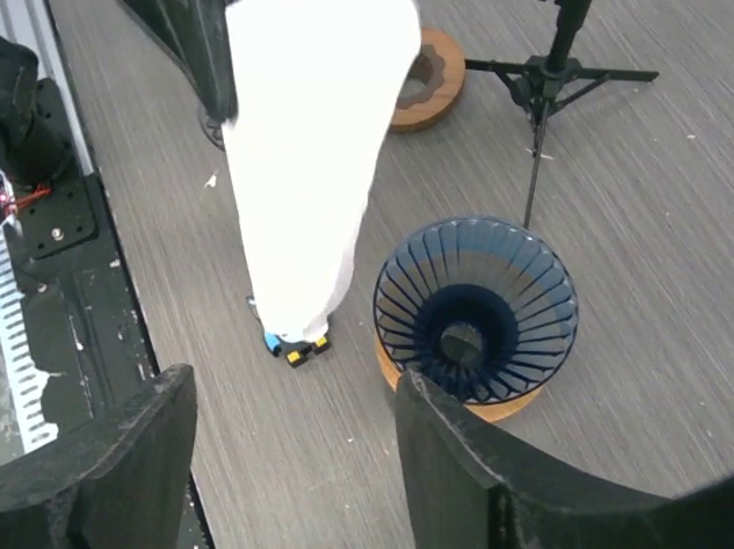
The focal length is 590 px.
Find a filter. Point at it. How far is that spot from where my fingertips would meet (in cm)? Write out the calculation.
Where the fingertips would meet: pixel (294, 383), depth ≈ 14.9 cm
Filter: pixel (475, 297), depth ≈ 33.3 cm
Forward = object depth − fingertip depth = 33.3 − 14.9 = 18.4 cm
Right of the fingertips ≈ 9.9 cm
Down from the fingertips ≈ -2.6 cm
Distance = √(forward² + right² + down²) = √(18.4² + 9.9² + (-2.6)²) = 21.1 cm
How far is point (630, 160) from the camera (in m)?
0.493
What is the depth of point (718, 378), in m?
0.432
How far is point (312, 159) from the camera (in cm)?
15.7
